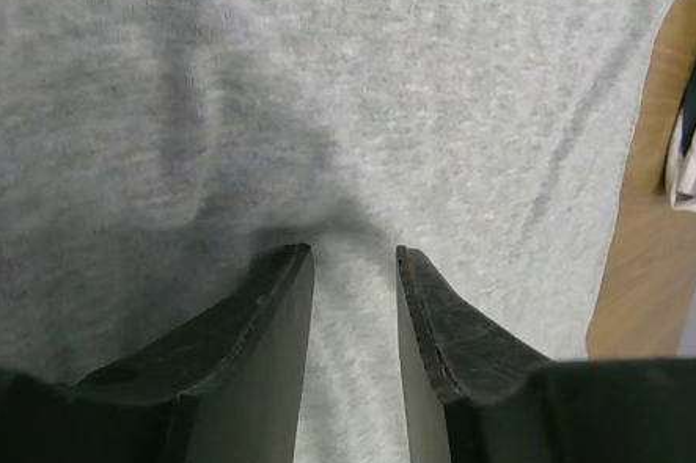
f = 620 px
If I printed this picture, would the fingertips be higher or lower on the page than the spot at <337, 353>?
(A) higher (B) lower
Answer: A
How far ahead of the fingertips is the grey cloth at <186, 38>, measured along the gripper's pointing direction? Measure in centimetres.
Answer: 1.0 cm
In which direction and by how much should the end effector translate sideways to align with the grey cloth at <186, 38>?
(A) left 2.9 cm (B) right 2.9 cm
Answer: A
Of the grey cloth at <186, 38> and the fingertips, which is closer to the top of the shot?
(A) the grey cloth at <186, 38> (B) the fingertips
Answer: A
